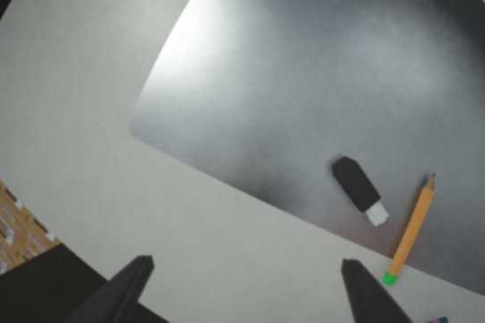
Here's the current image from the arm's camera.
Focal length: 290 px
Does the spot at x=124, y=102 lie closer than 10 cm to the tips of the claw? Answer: No.
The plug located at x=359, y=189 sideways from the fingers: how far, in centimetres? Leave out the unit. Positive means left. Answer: -6.6
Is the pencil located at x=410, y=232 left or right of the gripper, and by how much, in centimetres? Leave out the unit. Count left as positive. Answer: -10.9
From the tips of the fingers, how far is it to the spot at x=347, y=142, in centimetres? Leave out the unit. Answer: 12.4
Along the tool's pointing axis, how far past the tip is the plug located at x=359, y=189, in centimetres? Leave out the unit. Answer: 8.7
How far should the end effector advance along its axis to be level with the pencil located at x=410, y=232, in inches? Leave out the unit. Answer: 3.3
